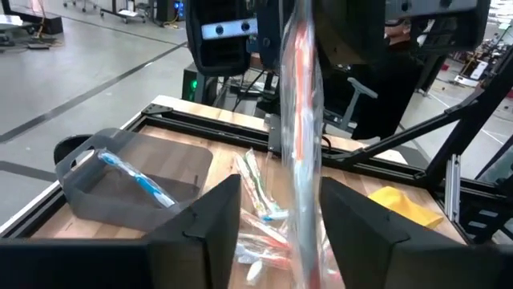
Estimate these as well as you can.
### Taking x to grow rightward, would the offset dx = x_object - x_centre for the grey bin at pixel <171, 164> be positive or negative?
negative

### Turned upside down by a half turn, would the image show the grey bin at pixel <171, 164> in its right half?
yes

